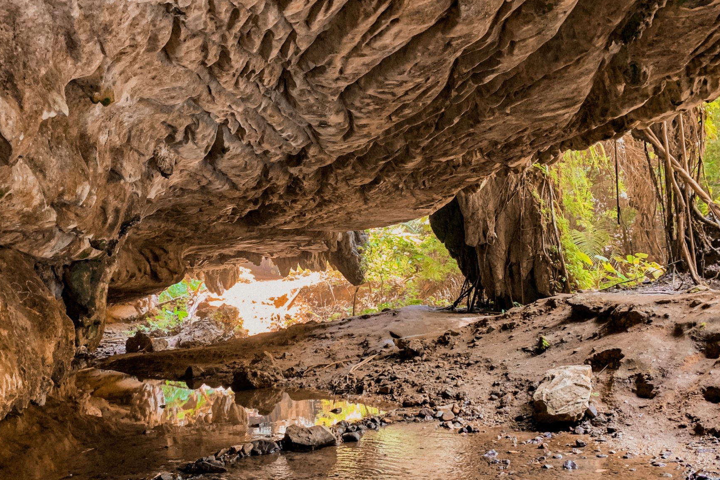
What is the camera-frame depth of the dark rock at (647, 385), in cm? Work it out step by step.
Opposite edges: (646, 373), (646, 398)
Real size across the line of sight ≈ 19.7 cm
Size in the image = 398 − 373 = 25 px
Focal length ≈ 480 px
Distance = focal length × real size ÷ size in the image = 480 × 19.7 ÷ 25 = 378.2 cm
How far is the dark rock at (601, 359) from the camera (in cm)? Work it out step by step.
Opposite edges: (584, 362), (624, 356)
Real size across the line of sight ≈ 35.7 cm
Size in the image = √((624 − 584)² + (362 − 356)²) = 40 px
Distance = focal length × real size ÷ size in the image = 480 × 35.7 ÷ 40 = 428.4 cm
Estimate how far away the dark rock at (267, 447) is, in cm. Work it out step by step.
Opposite edges: (251, 449), (280, 447)
Real size across the line of sight ≈ 21.3 cm
Size in the image = √((280 − 251)² + (449 − 447)²) = 29 px
Distance = focal length × real size ÷ size in the image = 480 × 21.3 ÷ 29 = 352.6 cm
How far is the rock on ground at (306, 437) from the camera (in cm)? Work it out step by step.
Opposite edges: (283, 438), (337, 440)
Real size across the line of sight ≈ 40.4 cm
Size in the image = √((337 − 283)² + (440 − 438)²) = 54 px
Distance = focal length × real size ÷ size in the image = 480 × 40.4 ÷ 54 = 359.1 cm
